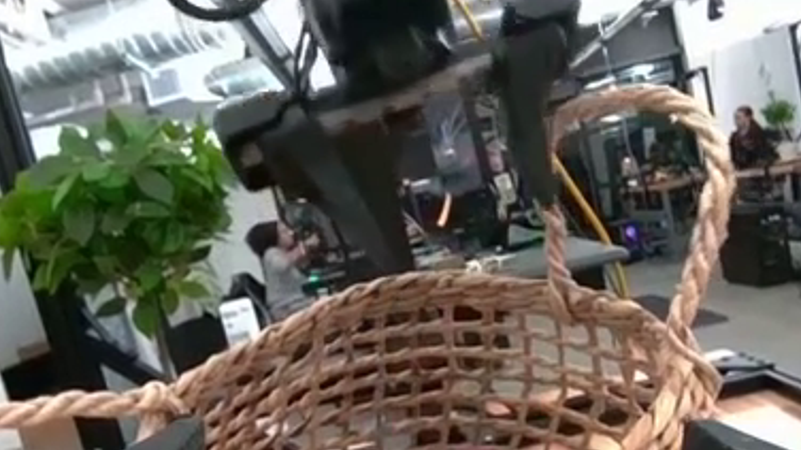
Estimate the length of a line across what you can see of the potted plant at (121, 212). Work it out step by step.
True size ~ 17.8 cm
Edges: (76, 287), (177, 121)
Apparent size = sqrt((177 - 76)**2 + (287 - 121)**2) = 194 px
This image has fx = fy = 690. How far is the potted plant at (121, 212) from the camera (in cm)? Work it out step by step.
Depth = focal length * true size / apparent size = 690 * 17.8 / 194 = 63.3 cm
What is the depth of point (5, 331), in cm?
528.7
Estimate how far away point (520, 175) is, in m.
0.341
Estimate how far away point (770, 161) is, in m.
4.461
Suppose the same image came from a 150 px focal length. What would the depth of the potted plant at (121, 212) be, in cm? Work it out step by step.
Depth = focal length * true size / apparent size = 150 * 17.8 / 194 = 13.8 cm
